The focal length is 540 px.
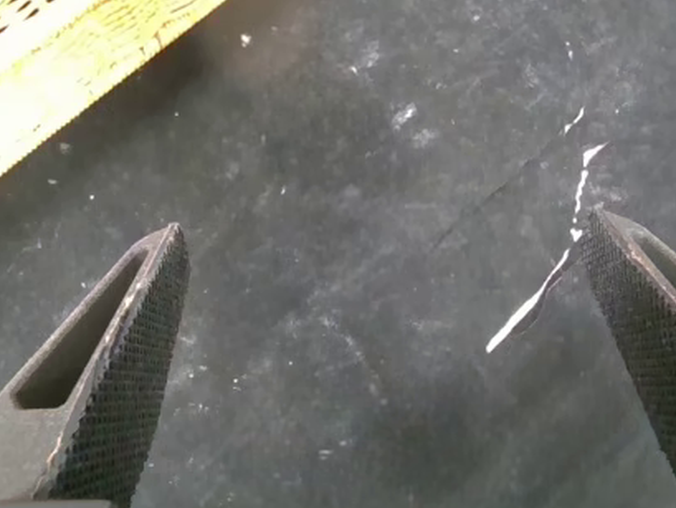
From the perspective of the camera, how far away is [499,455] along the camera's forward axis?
0.260 meters

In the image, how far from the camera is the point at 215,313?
0.252 m

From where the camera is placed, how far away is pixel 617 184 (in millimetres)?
286

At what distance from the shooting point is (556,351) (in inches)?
10.64

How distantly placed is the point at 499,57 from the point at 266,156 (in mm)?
136

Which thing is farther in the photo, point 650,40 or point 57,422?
point 650,40

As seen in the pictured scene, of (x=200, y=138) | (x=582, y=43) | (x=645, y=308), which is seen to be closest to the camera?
(x=645, y=308)

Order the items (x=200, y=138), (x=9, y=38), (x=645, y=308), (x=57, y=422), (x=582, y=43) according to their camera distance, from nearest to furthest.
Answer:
(x=57, y=422) → (x=645, y=308) → (x=9, y=38) → (x=200, y=138) → (x=582, y=43)

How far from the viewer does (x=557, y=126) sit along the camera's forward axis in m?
0.284

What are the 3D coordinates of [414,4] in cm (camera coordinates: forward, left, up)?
(28.0, -4.0, 13.2)

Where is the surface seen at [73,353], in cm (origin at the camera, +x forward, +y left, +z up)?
(7.9, 3.9, -1.5)

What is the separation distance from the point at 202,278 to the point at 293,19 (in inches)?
5.48

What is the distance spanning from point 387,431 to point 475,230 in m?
0.108

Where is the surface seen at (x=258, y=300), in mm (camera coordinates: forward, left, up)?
(254, 38, -22)

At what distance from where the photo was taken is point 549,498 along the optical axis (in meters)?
0.261

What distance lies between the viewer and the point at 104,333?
82 millimetres

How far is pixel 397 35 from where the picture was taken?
0.911 ft

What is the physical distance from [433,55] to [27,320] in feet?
0.775

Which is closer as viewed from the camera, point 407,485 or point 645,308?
point 645,308

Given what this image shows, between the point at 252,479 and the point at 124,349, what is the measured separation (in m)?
0.186

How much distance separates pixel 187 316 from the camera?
0.821 feet

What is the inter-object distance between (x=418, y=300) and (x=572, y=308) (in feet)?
0.270

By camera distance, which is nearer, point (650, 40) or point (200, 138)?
point (200, 138)
